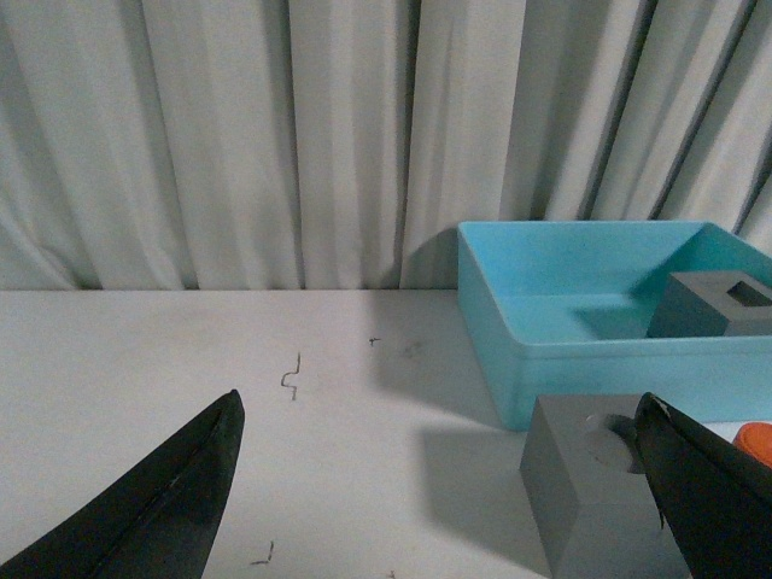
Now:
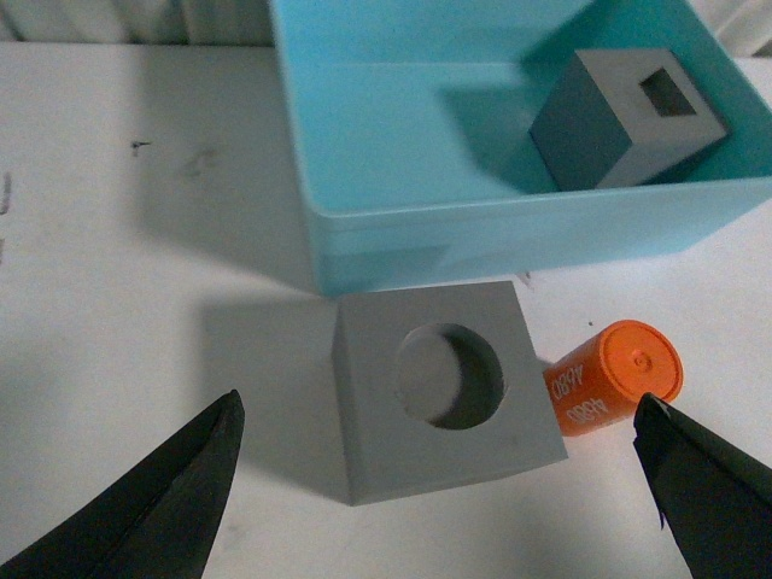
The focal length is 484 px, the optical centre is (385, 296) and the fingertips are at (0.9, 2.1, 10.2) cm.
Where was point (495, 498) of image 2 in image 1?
out of view
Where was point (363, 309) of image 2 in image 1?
[554, 403]
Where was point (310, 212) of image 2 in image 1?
[514, 344]
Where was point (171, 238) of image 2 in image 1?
[398, 391]
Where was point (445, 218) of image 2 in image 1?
[603, 353]
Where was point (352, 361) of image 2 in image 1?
[553, 428]
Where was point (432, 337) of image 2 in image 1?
[606, 430]
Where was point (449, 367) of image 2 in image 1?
[622, 448]
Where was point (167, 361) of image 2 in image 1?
[401, 463]
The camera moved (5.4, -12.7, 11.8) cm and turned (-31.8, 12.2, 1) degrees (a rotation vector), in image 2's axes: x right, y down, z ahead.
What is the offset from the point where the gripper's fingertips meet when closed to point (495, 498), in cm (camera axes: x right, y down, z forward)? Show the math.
In image 1: out of view, so can't triangulate
Estimated depth ≈ 27.1 cm
Right of the camera = (x - centre x) × depth / focal length = (495 - 385) × 27.1 / 484 = 6.2 cm
Down from the camera = (y - centre y) × depth / focal length = (498 - 296) × 27.1 / 484 = 11.3 cm
Offset = (right, down, depth) - fingertips = (6.2, 11.3, 27.1) - (0.9, 2.1, 10.2) = (5.3, 9.2, 16.9) cm
Between the fingers? no
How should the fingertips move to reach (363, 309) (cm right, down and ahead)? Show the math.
In image 1: (554, 403)
Lens distortion: small
Without the rotation = (554, 403) rotated by (31.8, -12.2, -1) degrees = (446, 125)
Parallax in y = 125 - 309 = -184 px
Pixels from centre = 125 - 296 = -171 px
Depth = (focal length × move down - pixels from centre × move ahead) / parallax = (484 × (-12.7) - (-171) × 11.8) / (-184) = (-6146.8 - (-2017.8)) / (-184) = -4129 / (-184) = 22.4 cm
Right of the camera = (x - centre x) × depth / focal length = (363 - 385) × 22.4 / 484 = -1.0 cm
Down from the camera = (y - centre y) × depth / focal length = (309 - 296) × 22.4 / 484 = 0.6 cm
Offset = (right, down, depth) - fingertips = (-1.0, 0.6, 22.4) - (0.9, 2.1, 10.2) = (-1.9, -1.5, 12.2) cm
Between the fingers? no
